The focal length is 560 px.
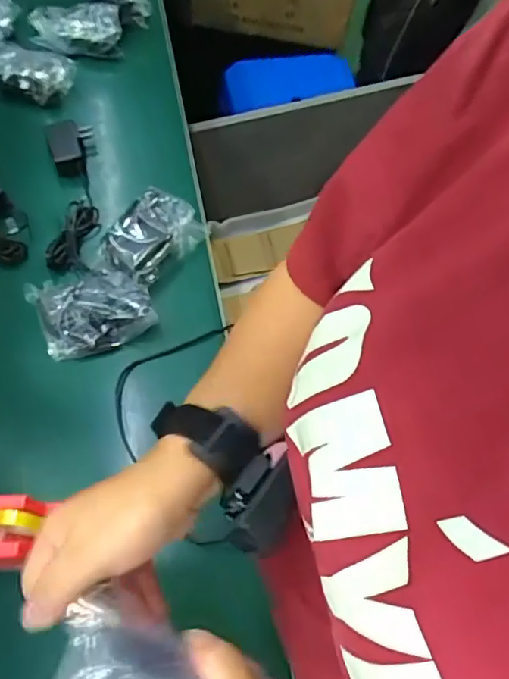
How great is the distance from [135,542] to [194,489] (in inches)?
1.61

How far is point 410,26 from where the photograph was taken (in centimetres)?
135.1

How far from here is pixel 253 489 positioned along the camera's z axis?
0.331 metres

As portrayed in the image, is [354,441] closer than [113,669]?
Yes

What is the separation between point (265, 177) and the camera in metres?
1.040

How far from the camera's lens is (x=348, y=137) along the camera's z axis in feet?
3.279

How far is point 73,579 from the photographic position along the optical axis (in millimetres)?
273

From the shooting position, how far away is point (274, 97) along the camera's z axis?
136.0 centimetres

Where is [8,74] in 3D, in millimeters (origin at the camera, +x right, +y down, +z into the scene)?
(-342, -369, 771)

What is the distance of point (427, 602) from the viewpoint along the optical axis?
193 millimetres

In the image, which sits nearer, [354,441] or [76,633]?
[354,441]

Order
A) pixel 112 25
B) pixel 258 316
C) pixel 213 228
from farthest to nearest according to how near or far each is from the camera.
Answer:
1. pixel 213 228
2. pixel 112 25
3. pixel 258 316

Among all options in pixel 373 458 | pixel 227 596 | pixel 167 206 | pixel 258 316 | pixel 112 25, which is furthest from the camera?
pixel 112 25

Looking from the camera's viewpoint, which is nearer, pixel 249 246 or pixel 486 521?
pixel 486 521

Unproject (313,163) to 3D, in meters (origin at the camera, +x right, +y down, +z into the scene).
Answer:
(0.110, -0.331, 1.041)

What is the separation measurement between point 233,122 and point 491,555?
2.814 feet

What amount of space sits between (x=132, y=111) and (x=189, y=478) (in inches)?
32.47

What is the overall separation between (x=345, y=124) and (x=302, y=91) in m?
0.440

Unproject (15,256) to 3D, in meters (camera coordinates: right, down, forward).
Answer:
(-0.281, -0.097, 0.651)

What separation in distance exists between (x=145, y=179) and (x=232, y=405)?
0.852 m

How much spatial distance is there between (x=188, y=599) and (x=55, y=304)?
0.327m

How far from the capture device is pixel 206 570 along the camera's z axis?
1.486ft

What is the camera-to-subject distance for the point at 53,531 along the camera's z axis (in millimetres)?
299
